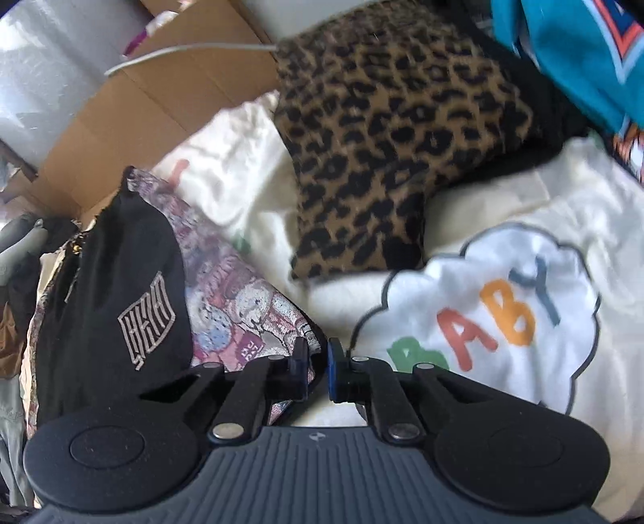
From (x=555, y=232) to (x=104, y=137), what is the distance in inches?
29.82

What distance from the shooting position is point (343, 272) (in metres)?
0.203

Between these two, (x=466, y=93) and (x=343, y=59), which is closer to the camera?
(x=466, y=93)

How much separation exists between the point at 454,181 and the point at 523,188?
0.180ft

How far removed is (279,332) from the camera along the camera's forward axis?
19.6 centimetres

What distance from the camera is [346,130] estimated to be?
0.690 ft

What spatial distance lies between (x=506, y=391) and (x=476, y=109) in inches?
7.21

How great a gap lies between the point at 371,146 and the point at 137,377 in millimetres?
290

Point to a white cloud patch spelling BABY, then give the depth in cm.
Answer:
(483, 315), 16.1 cm

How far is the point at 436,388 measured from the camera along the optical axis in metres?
0.073

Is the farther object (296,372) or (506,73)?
(506,73)

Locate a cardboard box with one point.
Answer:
(160, 120)

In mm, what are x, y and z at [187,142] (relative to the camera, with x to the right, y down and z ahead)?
(-228, -224, 451)

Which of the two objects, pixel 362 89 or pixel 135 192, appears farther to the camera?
pixel 135 192

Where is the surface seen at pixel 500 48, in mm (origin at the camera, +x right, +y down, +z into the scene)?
(191, -236, 206)

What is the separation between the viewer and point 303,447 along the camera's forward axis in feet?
0.178

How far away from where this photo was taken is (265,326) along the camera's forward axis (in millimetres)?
203

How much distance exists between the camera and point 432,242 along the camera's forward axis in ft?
0.620

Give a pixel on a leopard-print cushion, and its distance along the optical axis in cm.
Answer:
[395,133], 19.5 cm

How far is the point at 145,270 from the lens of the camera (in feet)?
1.002
